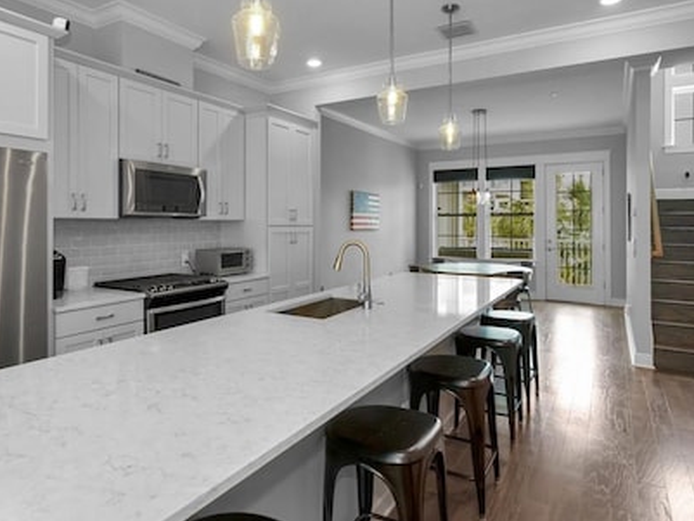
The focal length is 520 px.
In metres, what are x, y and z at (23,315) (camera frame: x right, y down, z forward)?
(-1.63, 0.28, 2.55)

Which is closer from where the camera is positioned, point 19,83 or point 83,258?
point 19,83

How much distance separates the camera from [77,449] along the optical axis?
100 cm

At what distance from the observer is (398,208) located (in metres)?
9.12

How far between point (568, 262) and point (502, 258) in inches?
41.5

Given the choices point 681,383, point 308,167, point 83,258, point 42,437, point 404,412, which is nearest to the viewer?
point 42,437

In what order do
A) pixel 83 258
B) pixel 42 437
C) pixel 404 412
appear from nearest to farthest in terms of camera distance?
pixel 42 437 < pixel 404 412 < pixel 83 258

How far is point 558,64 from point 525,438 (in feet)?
9.33

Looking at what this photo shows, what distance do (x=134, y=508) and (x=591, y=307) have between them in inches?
337

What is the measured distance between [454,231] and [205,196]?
252 inches

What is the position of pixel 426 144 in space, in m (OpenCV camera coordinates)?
(1.45, -2.14, 9.58)

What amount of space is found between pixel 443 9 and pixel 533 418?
9.57 ft

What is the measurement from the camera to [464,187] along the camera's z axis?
9.65 meters

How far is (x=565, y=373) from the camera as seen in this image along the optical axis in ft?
15.4

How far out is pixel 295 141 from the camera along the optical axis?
5060mm

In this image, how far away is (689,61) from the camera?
4.08 meters

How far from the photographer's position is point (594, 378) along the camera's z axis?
14.9ft

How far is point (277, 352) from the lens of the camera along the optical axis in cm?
176

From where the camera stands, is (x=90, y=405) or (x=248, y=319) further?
(x=248, y=319)

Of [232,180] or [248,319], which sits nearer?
[248,319]

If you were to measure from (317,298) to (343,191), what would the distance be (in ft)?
14.8

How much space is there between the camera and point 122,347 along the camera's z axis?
1.81 meters

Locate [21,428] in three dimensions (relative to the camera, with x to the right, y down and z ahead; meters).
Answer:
(-0.70, 0.36, 1.10)
